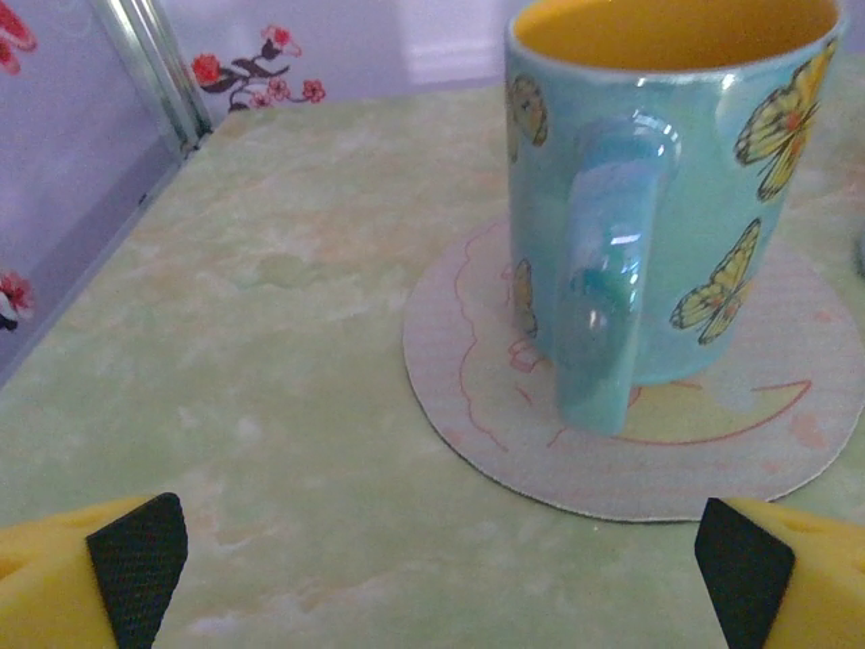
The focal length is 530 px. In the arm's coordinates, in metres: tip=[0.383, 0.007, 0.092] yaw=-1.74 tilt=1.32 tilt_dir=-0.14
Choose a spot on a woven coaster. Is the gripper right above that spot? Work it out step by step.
Woven coaster: pixel (758, 425)
Where the gripper would land: (473, 630)
Gap right in the picture ≈ 0.099 m
Gap up in the picture ≈ 0.058 m
Picture right, in the arm's axes = (cos(yaw), sin(yaw)) = (cos(-1.74), sin(-1.74)) = (-0.168, -0.986)
Picture up, in the arm's axes = (-sin(yaw), cos(yaw)) = (0.986, -0.168)
Move = gap right × picture right + gap up × picture up = 0.099 × (-0.168, -0.986) + 0.058 × (0.986, -0.168) = (0.041, -0.107) m
New position = tip + move = (0.383, 0.007) + (0.041, -0.107) = (0.424, -0.100) m
Length of the move = √(0.041² + (-0.107)²) = 0.115 m
Lined up (within 0.02 m)? 0.115 ≥ 0.02, so no
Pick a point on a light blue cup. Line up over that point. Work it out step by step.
Light blue cup: pixel (650, 176)
Where the gripper would land: (473, 630)
Gap right in the picture ≈ 0.048 m
Gap up in the picture ≈ 0.054 m
Picture right, in the arm's axes = (cos(yaw), sin(yaw)) = (cos(-1.74), sin(-1.74)) = (-0.168, -0.986)
Picture up, in the arm's axes = (-sin(yaw), cos(yaw)) = (0.986, -0.168)
Move = gap right × picture right + gap up × picture up = 0.048 × (-0.168, -0.986) + 0.054 × (0.986, -0.168) = (0.045, -0.056) m
New position = tip + move = (0.383, 0.007) + (0.045, -0.056) = (0.428, -0.049) m
Length of the move = √(0.045² + (-0.056)²) = 0.072 m
Lined up already (within 0.02 m)? 0.072 ≥ 0.02, so no
